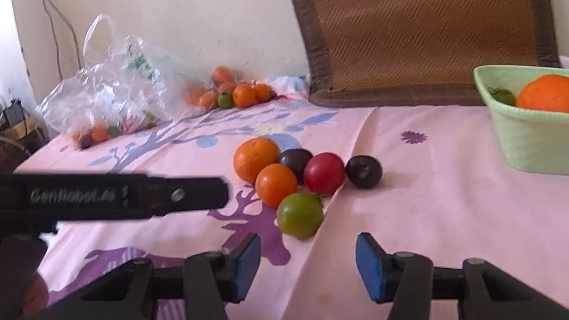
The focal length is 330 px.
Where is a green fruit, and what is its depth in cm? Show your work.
Position in the image: (300, 213)
Edges: (300, 192), (300, 239)
Size in the image = 239 - 192 = 47 px
True size ≈ 2.7 cm
Distance = focal length × true size / size in the image = 330 × 2.7 / 47 = 19.0 cm
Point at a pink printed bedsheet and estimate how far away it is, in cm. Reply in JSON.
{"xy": [560, 215], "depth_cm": 15.6}
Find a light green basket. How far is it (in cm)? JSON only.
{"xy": [538, 141], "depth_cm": 18.3}
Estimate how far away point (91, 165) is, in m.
0.38
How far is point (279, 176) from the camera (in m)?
0.22
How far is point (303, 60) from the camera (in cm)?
51.5
